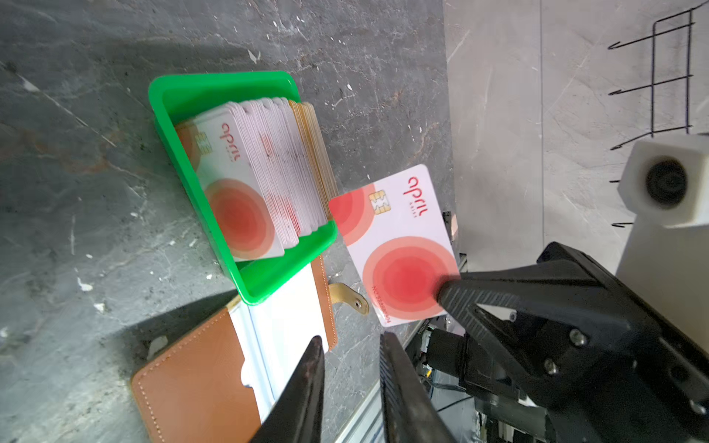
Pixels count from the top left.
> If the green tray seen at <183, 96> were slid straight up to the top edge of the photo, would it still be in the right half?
No
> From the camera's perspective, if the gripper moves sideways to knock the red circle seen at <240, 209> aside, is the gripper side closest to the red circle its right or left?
Left
